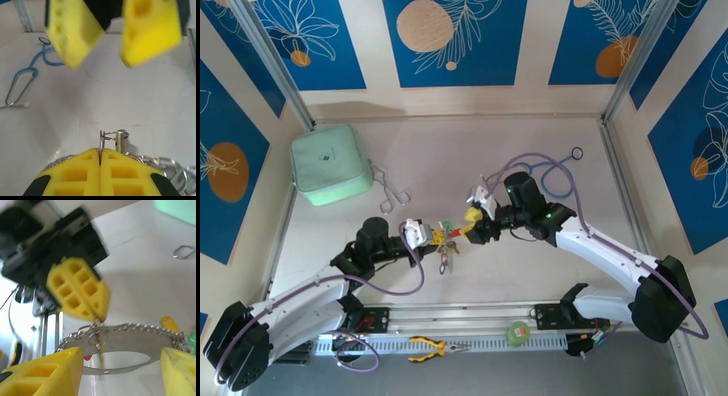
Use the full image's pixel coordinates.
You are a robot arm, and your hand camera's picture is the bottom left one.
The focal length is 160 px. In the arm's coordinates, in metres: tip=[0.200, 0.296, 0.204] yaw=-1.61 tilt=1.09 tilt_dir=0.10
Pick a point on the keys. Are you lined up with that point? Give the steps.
Keys: at (169, 321)
Spot straight below the gripper: (152, 388)
Offset right in the picture ≈ 0.041 m
Offset up in the picture ≈ 0.105 m
Picture right, in the arm's axes = (cos(yaw), sin(yaw)) = (cos(-1.61), sin(-1.61)) = (-0.039, -0.999)
Picture up, in the arm's axes = (-sin(yaw), cos(yaw)) = (0.999, -0.039)
Move = offset right * picture right + offset up * picture up = 0.041 * (-0.039, -0.999) + 0.105 * (0.999, -0.039) = (0.103, -0.045) m
Goal = tip + move = (0.200, 0.296) + (0.103, -0.045) = (0.303, 0.251) m
Length of the move = sqrt(0.103^2 + (-0.045)^2) = 0.112 m
Lined up (within 0.02 m)? 0.112 >= 0.02, so no
